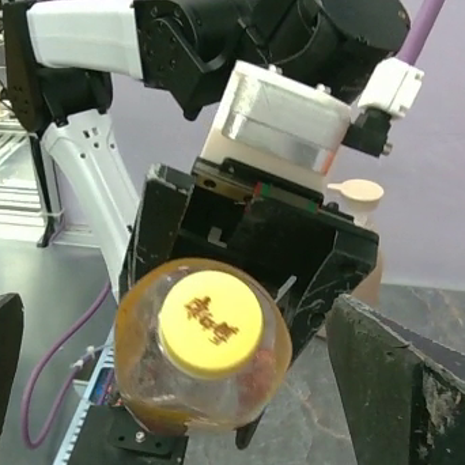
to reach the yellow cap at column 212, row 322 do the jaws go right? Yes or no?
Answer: Yes
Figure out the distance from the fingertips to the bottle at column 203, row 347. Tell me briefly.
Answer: The gap is 14 mm.
